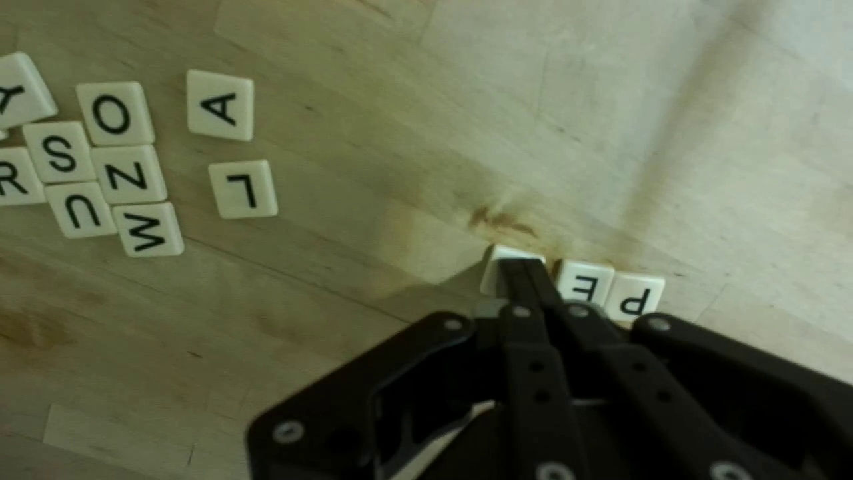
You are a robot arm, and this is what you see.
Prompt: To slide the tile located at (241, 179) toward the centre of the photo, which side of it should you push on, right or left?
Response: Left

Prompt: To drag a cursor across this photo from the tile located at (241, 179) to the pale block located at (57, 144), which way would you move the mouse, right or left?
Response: Left

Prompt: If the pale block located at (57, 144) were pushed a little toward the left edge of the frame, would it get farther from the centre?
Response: Yes

